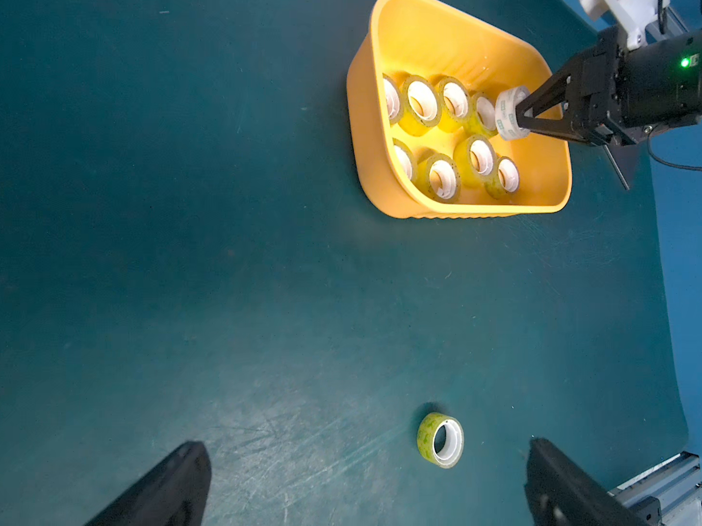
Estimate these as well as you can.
By how much should the gripper move forward to bring its tips level with the held roll located at x=510, y=109 (centimetres)? Return JSON.
Answer: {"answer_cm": 29.5}
How far is the held roll located at x=510, y=109 laterally from where the fingertips are (centimetres)? Return JSON. Use signs: + is left.
Answer: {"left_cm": -14.5}
In the gripper's own coordinates, how far up or down is the held roll located at x=510, y=109 from its approach axis (centimetres)? Return JSON. Count up as positive.
Answer: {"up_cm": 6.4}
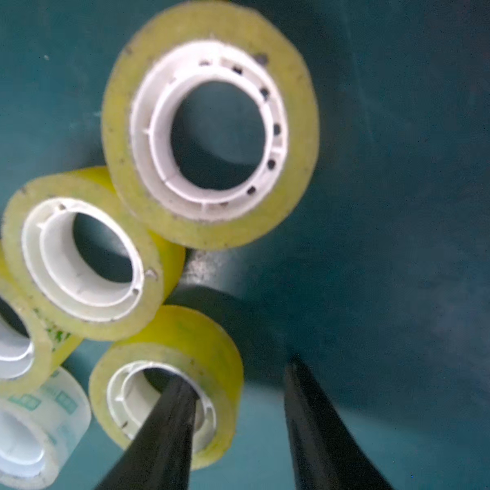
How far is the yellow roll located at x=195, y=335 laterally from where the fingertips are (centimetres)? Return JSON. Count left as positive.
Answer: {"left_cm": 1.2}
In the gripper's own coordinates, how far up or down is the yellow roll located at x=195, y=335 from its approach axis (centimetres)? Return JSON. Use signs: + is up.
Answer: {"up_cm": 2.6}
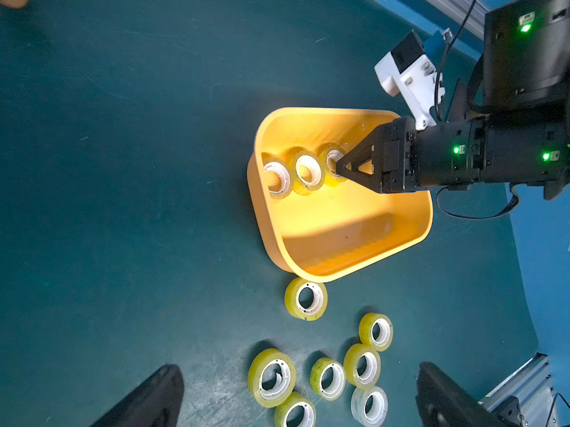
How far is the storage box located at x=331, y=237 laterally from where the fingertips are (centimetres)? Return JSON. Use signs: + is left.
Answer: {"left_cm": -4.1}
